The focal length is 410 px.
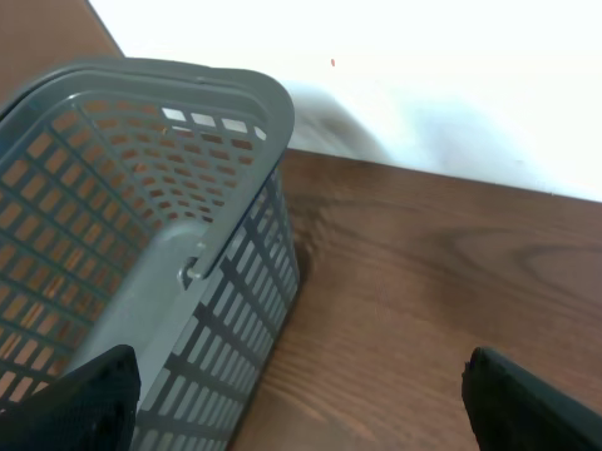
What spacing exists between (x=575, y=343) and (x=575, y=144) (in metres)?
0.216

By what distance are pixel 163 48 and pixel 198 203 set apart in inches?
9.56

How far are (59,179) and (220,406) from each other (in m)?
0.282

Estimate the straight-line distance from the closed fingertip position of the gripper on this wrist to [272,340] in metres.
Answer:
0.356

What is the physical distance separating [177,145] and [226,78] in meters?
0.126

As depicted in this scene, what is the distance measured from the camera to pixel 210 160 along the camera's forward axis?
42.3cm

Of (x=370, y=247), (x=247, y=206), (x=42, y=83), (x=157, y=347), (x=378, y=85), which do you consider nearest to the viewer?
(x=157, y=347)

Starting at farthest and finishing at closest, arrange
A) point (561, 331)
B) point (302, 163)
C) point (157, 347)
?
point (302, 163), point (561, 331), point (157, 347)

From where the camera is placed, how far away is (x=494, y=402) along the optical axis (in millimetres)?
82

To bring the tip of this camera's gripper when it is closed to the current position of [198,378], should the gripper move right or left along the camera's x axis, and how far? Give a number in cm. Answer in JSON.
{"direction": "left", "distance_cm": 7.3}

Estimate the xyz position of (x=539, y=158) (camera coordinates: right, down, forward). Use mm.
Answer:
(285, -80, 485)

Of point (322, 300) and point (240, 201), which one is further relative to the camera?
point (322, 300)

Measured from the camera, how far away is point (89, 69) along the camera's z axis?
38.0 cm

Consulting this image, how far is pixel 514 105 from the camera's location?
0.441m

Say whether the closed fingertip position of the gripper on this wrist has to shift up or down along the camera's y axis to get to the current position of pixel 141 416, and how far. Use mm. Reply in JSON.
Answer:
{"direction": "down", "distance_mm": 81}

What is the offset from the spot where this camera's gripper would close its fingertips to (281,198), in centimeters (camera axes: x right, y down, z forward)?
(-1.5, -5.7, 25.2)

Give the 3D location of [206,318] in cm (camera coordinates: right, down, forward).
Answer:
(-6.6, 6.5, 28.3)

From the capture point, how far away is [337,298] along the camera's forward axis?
0.505 m

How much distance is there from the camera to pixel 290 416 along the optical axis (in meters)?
0.444

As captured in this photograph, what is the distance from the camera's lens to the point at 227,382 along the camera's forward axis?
1.148ft

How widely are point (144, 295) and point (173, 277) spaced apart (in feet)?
0.144

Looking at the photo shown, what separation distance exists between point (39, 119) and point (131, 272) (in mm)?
235

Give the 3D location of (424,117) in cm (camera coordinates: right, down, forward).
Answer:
(15.2, -13.3, 50.1)

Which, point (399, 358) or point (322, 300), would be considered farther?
point (322, 300)

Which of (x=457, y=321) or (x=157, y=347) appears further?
(x=457, y=321)

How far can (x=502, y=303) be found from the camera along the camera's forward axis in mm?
460

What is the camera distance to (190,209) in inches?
21.71
